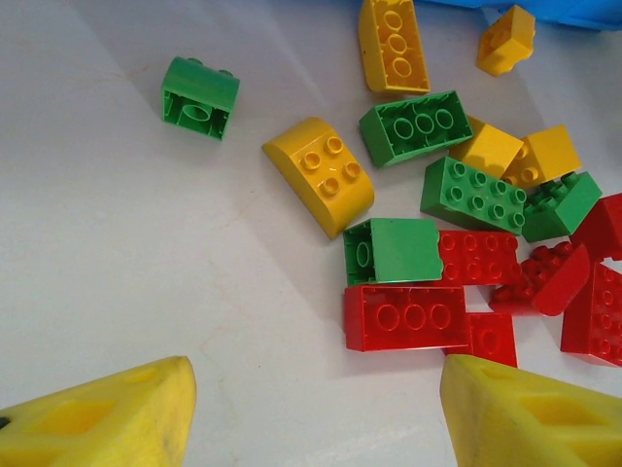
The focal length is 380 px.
the green brick at pixel (461, 195) lateral side vs the fingertips ... Right
the green lego at pixel (199, 94) forward separation from fingertips along the approach axis ... 109 mm
hand move to the yellow brick at pixel (309, 153) ... Left 3 mm; up 25 mm; forward 121 mm
gripper lateral delta to the green lego at pixel (199, 94) ... Left 52 mm
forward reach from the jaw tips to the green brick at pixel (461, 195) ... 140 mm
EE-frame vertical error the green lego at pixel (199, 94) ... Up 54 mm
